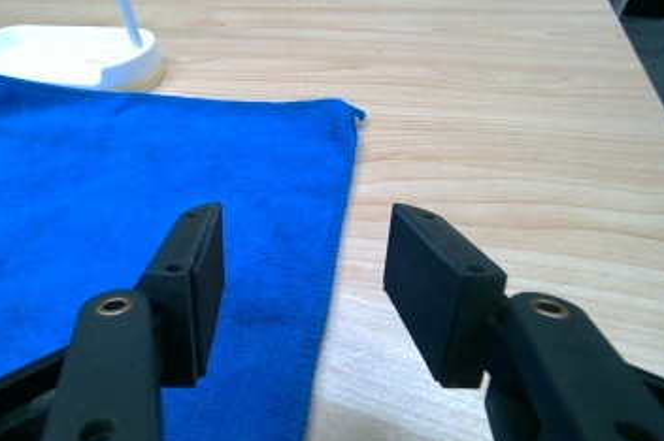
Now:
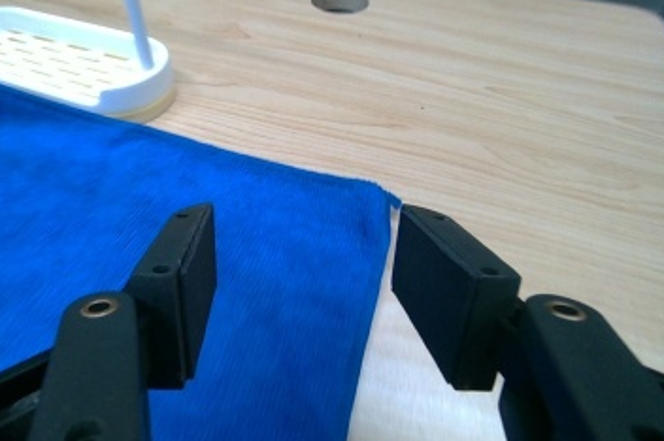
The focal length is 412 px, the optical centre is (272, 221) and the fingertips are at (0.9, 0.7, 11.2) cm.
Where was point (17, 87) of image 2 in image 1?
[30, 80]
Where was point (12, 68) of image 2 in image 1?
[24, 71]
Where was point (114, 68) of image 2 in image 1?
[111, 59]
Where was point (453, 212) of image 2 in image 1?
[411, 117]
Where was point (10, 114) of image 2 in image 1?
[25, 103]
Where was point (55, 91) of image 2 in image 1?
[63, 79]
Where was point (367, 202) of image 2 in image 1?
[334, 113]
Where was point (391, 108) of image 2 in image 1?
[352, 55]
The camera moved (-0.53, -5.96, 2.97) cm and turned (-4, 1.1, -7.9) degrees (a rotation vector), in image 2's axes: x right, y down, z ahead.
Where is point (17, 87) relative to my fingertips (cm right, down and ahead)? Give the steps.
In image 1: (30, 80)
Lens distortion: small
Without the rotation = (30, 80) rotated by (4, -1.1, 7.9) degrees = (36, 11)
Shift in y = 11 - 87 = -76 px
Pixels from centre = 11 - 221 = -210 px
Depth = (focal length * move down - pixels from centre * move ahead) / shift = (412 * (-5.96) - (-210) * 2.97) / (-76) = (-2455.52 - (-623.7)) / (-76) = -1831.82 / (-76) = 24.1 cm
Right of the camera ~ -15.1 cm
Down from the camera ~ -8.0 cm
From the fingertips = (right, down, depth) - fingertips = (-15.1, -8.0, 24.1) - (0.9, 0.7, 11.2) = (-16.0, -8.7, 12.9) cm
Is that point where the fingertips would close? no
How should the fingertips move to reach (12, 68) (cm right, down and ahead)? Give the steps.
In image 1: (24, 71)
Lens distortion: small
Without the rotation = (24, 71) rotated by (4, -1.1, 7.9) degrees = (31, 0)
Shift in y = 0 - 68 = -68 px
Pixels from centre = 0 - 221 = -221 px
Depth = (focal length * move down - pixels from centre * move ahead) / shift = (412 * (-5.96) - (-221) * 2.97) / (-68) = (-2455.52 - (-656.37)) / (-68) = -1799.15 / (-68) = 26.5 cm
Right of the camera ~ -17.0 cm
Down from the camera ~ -10.0 cm
From the fingertips = (right, down, depth) - fingertips = (-17.0, -10.0, 26.5) - (0.9, 0.7, 11.2) = (-17.9, -10.7, 15.3) cm
Is that point where the fingertips would close? no
